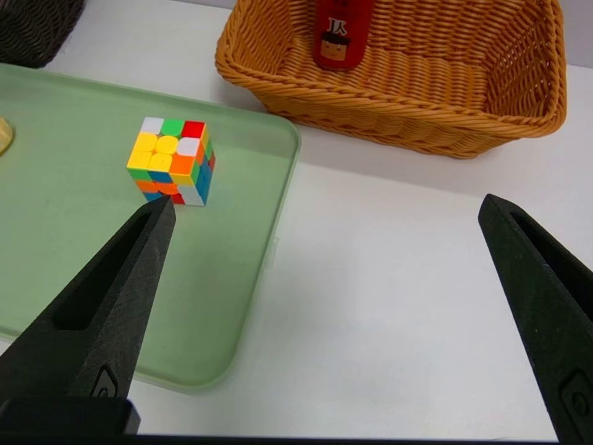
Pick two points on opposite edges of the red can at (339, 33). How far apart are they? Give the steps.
Real span ≈ 5.4 cm
Endpoints: (315, 31), (367, 36)
Span in the image = √((367 − 315)² + (36 − 31)²) = 52 px
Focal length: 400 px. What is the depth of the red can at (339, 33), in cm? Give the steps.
Distance = focal length × real span ÷ span in the image = 400 × 5.4 ÷ 52 = 41.5 cm
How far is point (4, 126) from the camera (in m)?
0.405
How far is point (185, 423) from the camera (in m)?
0.295
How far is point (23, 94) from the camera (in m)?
0.442
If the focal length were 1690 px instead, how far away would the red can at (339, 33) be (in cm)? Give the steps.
Distance = focal length × real span ÷ span in the image = 1690 × 5.4 ÷ 52 = 175.5 cm
